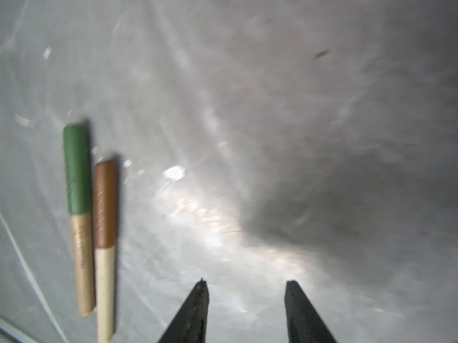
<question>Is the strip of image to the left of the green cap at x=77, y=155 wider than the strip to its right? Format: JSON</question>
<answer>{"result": "no"}</answer>
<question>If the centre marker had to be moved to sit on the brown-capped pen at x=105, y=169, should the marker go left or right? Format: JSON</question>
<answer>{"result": "left"}</answer>
